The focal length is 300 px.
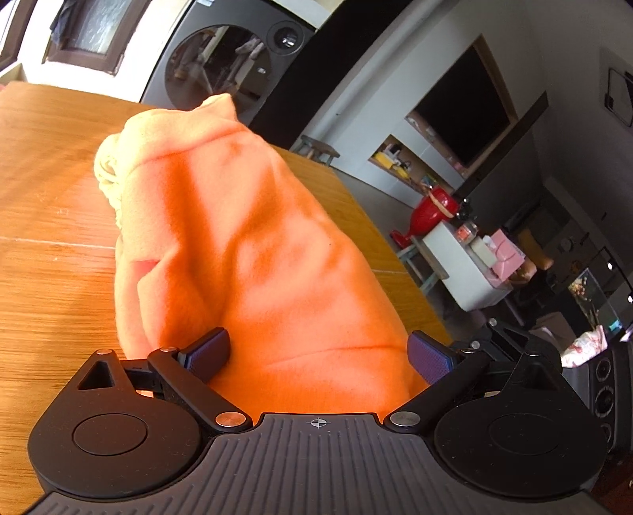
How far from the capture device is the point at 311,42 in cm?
125.2

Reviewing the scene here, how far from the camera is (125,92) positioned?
1.065 meters

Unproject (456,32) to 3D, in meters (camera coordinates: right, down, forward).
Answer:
(1.268, -2.083, 1.850)

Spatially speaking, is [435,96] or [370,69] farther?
[435,96]

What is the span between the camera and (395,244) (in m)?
2.278

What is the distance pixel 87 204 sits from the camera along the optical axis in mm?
160

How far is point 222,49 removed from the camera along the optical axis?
1090 millimetres

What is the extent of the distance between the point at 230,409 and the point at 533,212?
786.7cm

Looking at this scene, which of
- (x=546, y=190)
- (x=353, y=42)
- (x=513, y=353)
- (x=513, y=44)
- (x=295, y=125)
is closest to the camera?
(x=513, y=353)

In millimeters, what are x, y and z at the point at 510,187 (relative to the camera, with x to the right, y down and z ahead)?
(3704, -1429, 4669)

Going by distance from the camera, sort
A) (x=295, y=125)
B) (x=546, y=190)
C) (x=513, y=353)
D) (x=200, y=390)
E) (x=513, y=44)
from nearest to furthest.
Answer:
(x=200, y=390), (x=513, y=353), (x=295, y=125), (x=513, y=44), (x=546, y=190)

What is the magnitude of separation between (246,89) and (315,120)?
74.0cm

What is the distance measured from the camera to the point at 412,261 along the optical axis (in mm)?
2006

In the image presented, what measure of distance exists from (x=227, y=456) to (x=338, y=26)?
175.6 cm

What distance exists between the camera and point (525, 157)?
4.056 meters

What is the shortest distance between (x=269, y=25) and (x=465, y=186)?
3.807 m

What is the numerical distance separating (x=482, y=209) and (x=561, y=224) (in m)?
2.780

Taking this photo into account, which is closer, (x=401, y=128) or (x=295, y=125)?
(x=295, y=125)

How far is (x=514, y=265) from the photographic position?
2058 mm

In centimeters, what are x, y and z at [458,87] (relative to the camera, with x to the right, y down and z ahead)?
(149.1, -183.3, 246.2)

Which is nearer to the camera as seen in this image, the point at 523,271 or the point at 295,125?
the point at 295,125

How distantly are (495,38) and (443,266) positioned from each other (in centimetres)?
254.9

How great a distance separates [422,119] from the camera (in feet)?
8.782
